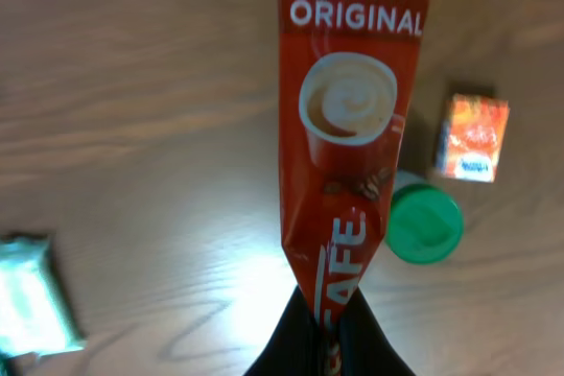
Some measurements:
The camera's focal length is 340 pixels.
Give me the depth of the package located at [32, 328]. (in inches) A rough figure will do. ~13 inches.
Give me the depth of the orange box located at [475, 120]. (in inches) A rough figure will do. ~12 inches.
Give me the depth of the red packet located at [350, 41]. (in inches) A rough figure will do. ~2 inches.
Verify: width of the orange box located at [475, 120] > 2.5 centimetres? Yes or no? Yes.
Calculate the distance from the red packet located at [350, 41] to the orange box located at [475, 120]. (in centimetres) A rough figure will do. ~30 centimetres.
